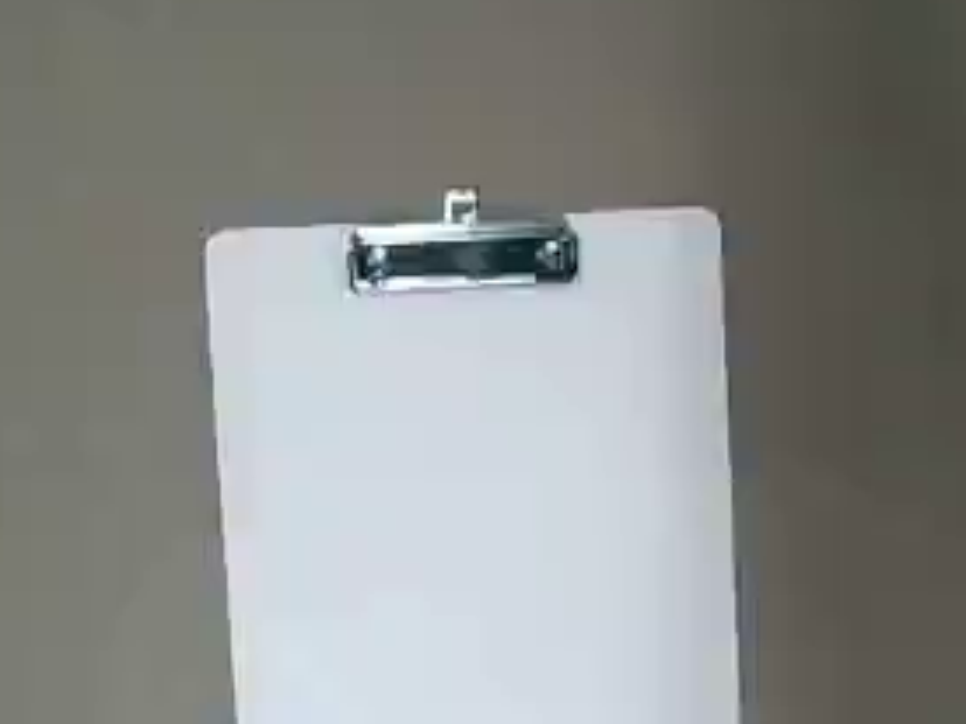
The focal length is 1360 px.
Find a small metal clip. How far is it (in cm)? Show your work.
Position in the image: (463, 253)
Edge pixels: (350, 245), (573, 233)
Size in pixels = sqrt((573 - 350)^2 + (245 - 233)^2) = 223 px
Real size: about 9.6 cm
Distance = focal length * real size / size in pixels = 1360 * 9.6 / 223 = 58.5 cm
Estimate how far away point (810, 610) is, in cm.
59.7
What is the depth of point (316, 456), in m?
0.59
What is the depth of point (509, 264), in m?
0.59
